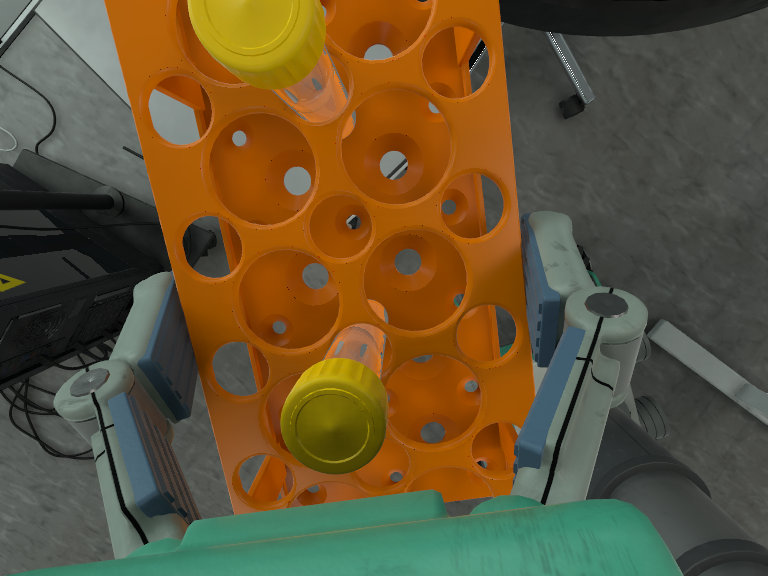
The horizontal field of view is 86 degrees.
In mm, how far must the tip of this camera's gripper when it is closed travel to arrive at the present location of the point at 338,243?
31

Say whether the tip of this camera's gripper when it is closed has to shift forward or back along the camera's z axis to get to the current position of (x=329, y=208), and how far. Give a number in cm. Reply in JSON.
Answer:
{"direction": "forward", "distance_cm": 2.4}

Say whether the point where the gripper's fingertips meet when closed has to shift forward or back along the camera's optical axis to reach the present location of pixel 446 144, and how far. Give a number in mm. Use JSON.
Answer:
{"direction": "forward", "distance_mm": 20}

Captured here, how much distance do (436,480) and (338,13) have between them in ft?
0.589

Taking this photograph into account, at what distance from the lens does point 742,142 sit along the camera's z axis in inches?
42.17

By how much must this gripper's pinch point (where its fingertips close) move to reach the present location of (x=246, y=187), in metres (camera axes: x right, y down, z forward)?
(-0.041, -0.034, 0.023)

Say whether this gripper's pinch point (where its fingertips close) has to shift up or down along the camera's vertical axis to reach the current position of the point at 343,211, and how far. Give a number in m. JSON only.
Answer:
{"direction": "up", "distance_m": 0.026}

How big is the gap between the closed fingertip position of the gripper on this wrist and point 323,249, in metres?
0.033

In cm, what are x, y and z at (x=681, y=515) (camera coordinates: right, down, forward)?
(34.9, 26.7, 48.4)

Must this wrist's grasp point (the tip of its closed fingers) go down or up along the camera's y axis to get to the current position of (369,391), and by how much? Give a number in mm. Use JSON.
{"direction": "down", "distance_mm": 21}

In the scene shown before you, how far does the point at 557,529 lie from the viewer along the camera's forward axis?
3.9 cm

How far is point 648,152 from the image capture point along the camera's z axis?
1.080 metres

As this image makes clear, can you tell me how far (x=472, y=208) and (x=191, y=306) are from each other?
0.325ft

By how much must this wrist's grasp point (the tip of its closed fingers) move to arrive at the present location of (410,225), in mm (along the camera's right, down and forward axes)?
(16, -15, -16)

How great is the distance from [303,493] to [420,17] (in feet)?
0.618

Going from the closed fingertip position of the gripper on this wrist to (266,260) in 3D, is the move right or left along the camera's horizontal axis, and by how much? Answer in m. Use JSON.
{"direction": "left", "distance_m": 0.035}

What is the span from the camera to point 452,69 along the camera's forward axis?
0.465 feet

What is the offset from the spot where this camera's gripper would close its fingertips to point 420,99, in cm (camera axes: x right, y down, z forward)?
(2.2, -6.4, 1.7)

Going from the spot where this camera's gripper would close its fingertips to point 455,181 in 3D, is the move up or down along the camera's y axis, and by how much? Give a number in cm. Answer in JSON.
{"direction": "up", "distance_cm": 3.6}

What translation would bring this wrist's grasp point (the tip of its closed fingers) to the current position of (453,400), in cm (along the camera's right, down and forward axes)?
(3.7, 4.7, 3.8)
